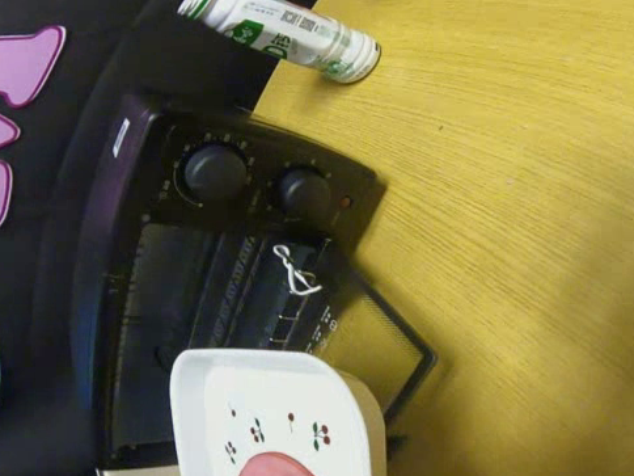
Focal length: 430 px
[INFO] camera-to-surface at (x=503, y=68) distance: 279 mm
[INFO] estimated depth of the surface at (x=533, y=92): 256 mm
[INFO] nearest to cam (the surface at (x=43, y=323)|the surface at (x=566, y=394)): the surface at (x=566, y=394)
